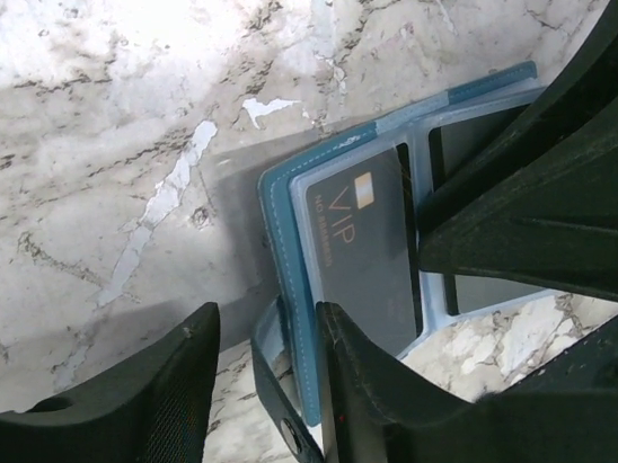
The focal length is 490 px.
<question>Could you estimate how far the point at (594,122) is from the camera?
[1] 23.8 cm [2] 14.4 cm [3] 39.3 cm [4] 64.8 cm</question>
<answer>2</answer>
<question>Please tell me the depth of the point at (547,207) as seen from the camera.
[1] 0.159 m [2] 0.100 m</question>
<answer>1</answer>
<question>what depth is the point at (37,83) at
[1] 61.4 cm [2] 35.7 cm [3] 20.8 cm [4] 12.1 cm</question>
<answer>4</answer>
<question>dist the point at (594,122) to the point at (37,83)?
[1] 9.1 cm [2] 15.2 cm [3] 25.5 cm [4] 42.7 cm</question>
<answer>2</answer>
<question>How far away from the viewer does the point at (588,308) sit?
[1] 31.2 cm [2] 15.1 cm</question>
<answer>1</answer>
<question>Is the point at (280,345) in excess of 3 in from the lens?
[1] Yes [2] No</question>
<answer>1</answer>
